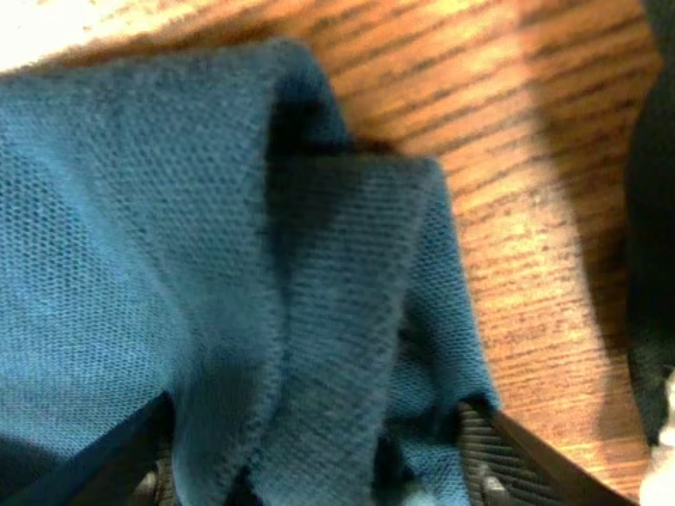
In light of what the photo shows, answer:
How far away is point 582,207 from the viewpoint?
0.227 ft

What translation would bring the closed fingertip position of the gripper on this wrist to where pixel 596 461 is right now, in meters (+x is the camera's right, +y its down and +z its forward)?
(0.060, 0.012, 0.008)

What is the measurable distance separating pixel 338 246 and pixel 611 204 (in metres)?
0.042

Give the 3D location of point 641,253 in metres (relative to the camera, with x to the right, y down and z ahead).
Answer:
(0.046, 0.000, 0.069)

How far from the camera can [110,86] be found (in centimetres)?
5.4

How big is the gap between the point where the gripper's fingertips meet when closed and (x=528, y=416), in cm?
4.2

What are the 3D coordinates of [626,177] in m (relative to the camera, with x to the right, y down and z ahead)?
(0.041, -0.011, 0.066)

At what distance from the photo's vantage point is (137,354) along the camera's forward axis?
8.4cm

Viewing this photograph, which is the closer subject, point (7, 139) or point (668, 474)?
point (7, 139)

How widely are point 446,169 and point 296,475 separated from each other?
0.051 metres

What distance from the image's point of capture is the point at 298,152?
6.3 cm

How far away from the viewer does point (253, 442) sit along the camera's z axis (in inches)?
2.73

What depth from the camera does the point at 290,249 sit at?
0.062 meters

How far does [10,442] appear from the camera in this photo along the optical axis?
10.4 cm

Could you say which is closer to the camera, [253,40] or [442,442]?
[253,40]

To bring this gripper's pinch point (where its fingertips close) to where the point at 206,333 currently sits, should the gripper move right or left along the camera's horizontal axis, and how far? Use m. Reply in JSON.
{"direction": "left", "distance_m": 0.019}

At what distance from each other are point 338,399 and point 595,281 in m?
0.047

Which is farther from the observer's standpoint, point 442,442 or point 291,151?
point 442,442

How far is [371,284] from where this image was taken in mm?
62

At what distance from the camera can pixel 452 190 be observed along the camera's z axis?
69mm

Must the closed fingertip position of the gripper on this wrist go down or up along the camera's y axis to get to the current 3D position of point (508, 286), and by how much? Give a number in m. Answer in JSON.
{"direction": "up", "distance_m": 0.029}

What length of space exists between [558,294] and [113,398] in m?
0.087

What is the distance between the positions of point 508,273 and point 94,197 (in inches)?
2.52

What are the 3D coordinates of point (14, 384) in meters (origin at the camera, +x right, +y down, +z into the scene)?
(-0.065, 0.027, 0.090)

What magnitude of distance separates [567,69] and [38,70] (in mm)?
71
